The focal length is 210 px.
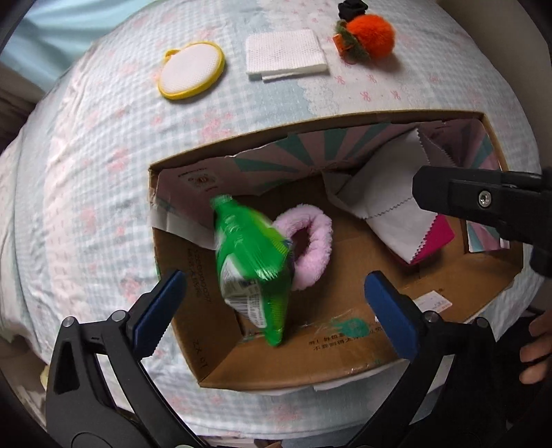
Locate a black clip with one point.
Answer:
[351, 9]

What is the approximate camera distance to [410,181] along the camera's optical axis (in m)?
0.164

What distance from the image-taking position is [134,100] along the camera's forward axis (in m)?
0.255

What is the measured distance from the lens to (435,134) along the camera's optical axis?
0.153 metres

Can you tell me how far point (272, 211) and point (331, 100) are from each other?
0.507ft

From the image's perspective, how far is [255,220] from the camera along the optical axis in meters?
0.150

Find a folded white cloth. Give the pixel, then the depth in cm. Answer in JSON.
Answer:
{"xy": [284, 55], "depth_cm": 23.7}

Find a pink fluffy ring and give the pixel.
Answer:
(312, 251)

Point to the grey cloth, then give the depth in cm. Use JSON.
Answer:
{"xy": [383, 203], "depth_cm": 17.7}

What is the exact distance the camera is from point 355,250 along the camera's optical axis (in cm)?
20.7

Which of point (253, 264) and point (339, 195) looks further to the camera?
point (339, 195)

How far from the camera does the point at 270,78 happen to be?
0.237 meters

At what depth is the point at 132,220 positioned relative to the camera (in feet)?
0.772

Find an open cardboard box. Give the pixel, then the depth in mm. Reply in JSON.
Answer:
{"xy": [214, 351], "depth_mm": 142}

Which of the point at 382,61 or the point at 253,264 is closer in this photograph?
the point at 253,264

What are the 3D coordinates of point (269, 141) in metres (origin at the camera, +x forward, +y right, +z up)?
(0.140, -0.005, 0.048)

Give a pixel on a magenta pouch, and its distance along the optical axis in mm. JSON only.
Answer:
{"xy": [432, 243], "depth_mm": 160}

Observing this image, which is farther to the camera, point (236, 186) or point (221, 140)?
point (236, 186)

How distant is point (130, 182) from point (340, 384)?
1.056 ft

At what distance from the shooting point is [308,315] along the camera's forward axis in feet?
0.659

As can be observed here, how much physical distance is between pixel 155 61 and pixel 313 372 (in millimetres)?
468

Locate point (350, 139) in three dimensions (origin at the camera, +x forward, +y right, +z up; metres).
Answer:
(0.151, 0.056, 0.056)

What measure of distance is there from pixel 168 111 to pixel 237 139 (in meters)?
0.192
